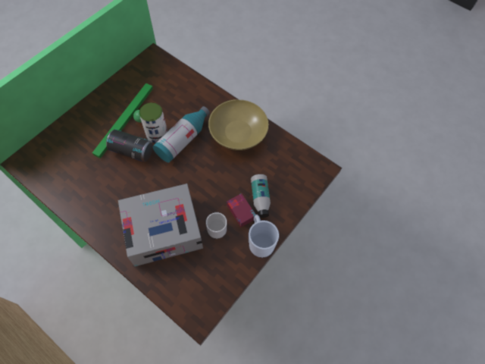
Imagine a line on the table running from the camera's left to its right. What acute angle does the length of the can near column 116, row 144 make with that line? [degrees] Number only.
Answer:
20
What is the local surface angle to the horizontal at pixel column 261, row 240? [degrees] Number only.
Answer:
0
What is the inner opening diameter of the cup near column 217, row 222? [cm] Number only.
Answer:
5.1
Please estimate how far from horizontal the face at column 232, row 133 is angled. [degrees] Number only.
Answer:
0
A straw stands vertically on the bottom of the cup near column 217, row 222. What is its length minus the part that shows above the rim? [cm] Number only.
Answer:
5.1
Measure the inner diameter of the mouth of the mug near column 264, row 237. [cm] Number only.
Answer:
7.0
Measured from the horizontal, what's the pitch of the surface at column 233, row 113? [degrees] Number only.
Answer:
31
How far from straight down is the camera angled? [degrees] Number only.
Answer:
27
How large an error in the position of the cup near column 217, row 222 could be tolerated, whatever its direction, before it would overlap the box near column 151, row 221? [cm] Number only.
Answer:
2.3
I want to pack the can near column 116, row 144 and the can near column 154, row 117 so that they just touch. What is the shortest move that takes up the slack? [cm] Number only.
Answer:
1.6
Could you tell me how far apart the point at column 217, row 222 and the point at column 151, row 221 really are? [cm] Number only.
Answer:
19.0
